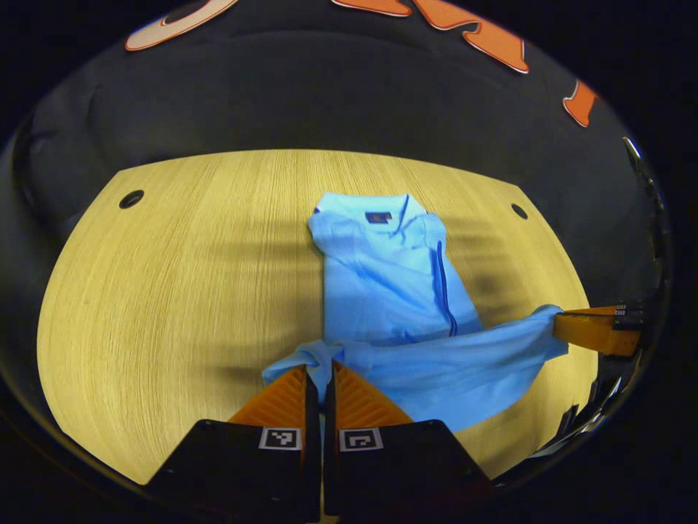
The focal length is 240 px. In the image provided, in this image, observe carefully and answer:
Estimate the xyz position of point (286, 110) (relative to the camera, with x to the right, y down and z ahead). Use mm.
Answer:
(-107, -329, 342)

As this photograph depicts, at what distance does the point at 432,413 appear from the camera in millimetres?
176

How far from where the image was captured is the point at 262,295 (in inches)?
9.68

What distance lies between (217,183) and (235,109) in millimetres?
176

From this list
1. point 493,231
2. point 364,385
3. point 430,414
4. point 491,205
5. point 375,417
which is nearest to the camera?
point 375,417

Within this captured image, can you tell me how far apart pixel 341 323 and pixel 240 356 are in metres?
0.113

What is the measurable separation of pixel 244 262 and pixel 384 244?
182 millimetres

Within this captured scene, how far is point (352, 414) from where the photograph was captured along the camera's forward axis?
8.4cm

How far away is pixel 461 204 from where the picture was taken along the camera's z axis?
42.6cm

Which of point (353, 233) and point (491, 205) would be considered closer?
point (353, 233)

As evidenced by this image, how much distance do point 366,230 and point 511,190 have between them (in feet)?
1.853

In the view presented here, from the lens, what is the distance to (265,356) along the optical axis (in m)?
0.205

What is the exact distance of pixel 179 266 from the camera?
0.245 metres

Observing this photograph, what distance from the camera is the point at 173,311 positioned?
20.8cm

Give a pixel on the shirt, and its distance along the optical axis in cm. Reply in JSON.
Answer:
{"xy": [394, 284], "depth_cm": 26.1}

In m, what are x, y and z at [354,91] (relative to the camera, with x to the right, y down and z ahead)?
(0.023, -0.352, 0.316)

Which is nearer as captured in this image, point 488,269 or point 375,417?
point 375,417

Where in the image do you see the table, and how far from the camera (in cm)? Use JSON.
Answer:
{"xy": [169, 291], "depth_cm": 22.1}

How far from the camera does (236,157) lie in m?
0.408
